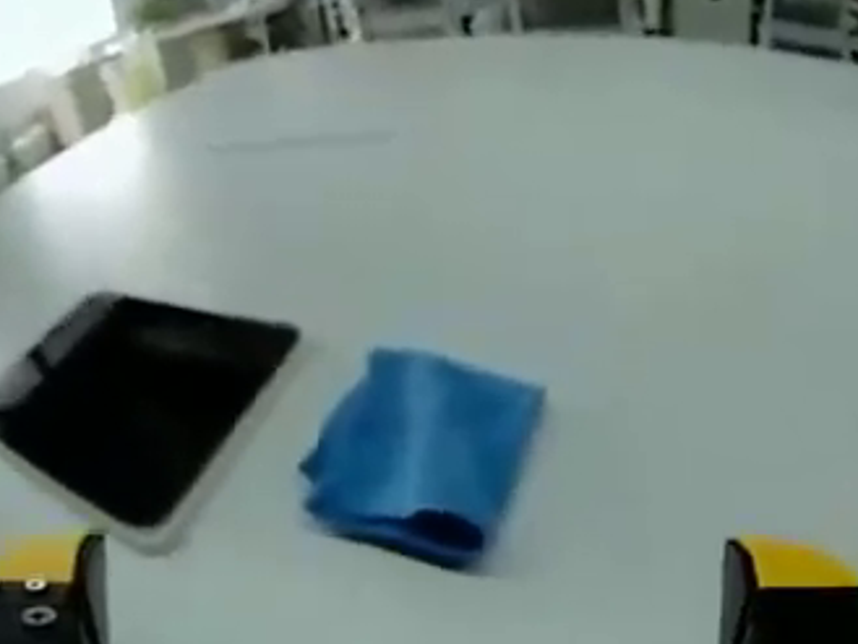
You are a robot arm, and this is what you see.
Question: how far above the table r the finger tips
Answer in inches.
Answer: The fingertips are 3.5 inches off the table.

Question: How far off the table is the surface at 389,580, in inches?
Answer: The surface at 389,580 is 0.0 inches above the table.

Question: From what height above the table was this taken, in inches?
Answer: The lens's height over the table is 8.3 inches.

